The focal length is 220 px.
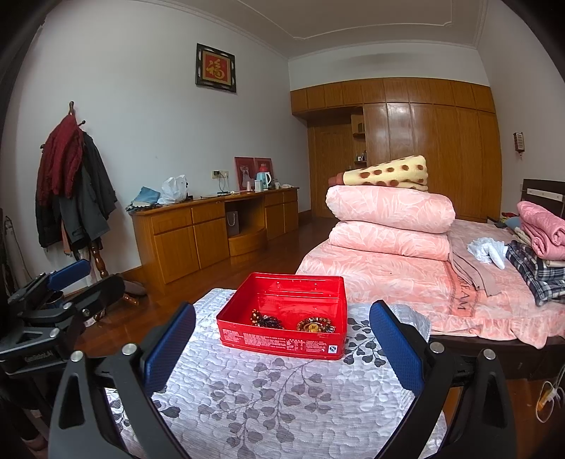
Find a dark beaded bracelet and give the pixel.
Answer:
(265,320)

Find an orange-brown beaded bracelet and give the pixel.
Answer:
(315, 324)

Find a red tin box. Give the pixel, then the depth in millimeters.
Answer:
(282, 340), 360 millimeters

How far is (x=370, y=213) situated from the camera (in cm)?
95.5

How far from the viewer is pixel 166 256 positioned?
1.56 metres

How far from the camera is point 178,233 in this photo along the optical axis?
163.0 centimetres

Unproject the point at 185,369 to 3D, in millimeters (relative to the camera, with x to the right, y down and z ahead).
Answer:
(-182, 241, 325)

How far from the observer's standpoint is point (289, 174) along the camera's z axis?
3.73 meters

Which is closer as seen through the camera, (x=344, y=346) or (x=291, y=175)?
(x=344, y=346)

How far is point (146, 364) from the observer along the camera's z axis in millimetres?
61

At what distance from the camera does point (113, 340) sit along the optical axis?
0.95m

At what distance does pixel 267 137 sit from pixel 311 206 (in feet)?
5.95

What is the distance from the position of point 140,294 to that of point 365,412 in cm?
179.1

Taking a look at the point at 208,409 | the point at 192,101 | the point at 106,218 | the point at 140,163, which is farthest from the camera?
the point at 192,101

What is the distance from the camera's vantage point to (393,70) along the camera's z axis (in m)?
2.35

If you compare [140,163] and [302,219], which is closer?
[140,163]

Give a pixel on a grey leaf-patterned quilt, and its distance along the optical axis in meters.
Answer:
[282,399], 0.276 meters

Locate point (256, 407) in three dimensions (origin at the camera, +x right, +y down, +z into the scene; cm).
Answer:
(-4.0, 25.6, 25.9)

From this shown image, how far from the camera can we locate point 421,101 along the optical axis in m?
2.30

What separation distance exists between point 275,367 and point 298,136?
4202mm

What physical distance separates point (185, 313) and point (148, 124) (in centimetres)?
226.7
